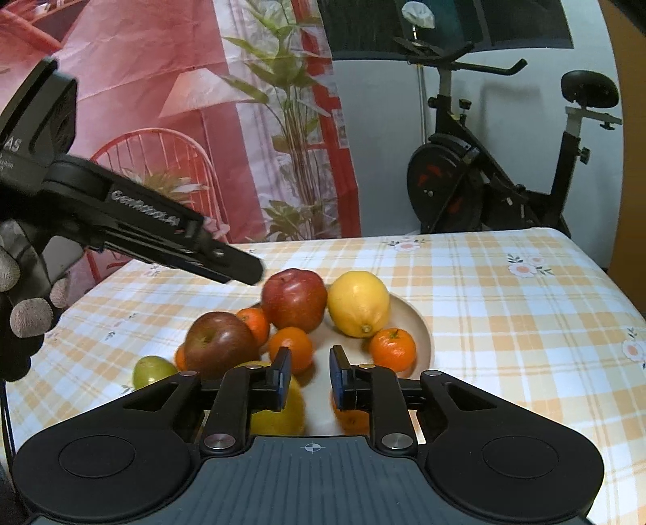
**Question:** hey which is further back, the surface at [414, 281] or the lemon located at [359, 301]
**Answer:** surface at [414, 281]

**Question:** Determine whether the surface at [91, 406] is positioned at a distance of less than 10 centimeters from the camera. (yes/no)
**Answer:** No

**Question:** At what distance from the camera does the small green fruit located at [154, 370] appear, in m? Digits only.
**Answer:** 0.221

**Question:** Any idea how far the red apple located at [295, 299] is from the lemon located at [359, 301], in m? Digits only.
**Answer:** 0.053

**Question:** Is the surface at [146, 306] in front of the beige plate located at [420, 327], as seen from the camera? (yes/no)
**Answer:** No

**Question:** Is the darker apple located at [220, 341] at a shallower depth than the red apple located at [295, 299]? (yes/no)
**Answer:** Yes

